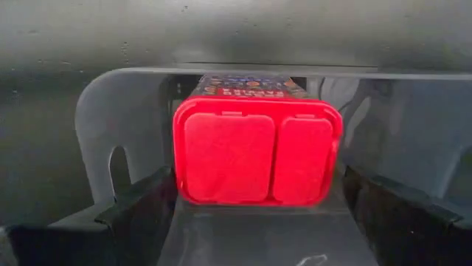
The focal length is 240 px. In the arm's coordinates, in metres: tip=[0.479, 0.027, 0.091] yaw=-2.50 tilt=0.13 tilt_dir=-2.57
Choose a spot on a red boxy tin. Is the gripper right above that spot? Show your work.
Red boxy tin: pixel (258, 134)
Going straight down, the gripper lands at: (260, 177)
Offset right in the image ≈ -0.005 m
Offset up in the image ≈ 0.029 m
Image right, in the arm's axes = (cos(yaw), sin(yaw)) = (cos(-2.50), sin(-2.50)) = (-0.801, -0.598)
Image up, in the arm's axes = (-sin(yaw), cos(yaw)) = (0.598, -0.801)
Move = offset right × image right + offset up × image up = -0.005 × (-0.801, -0.598) + 0.029 × (0.598, -0.801) = (0.021, -0.020) m
Goal = tip + move = (0.479, 0.027) + (0.021, -0.020) = (0.500, 0.007) m
Length of the move = √(0.021² + (-0.020)²) = 0.029 m
Lined up (within 0.02 m)? 0.029 ≥ 0.02, so no
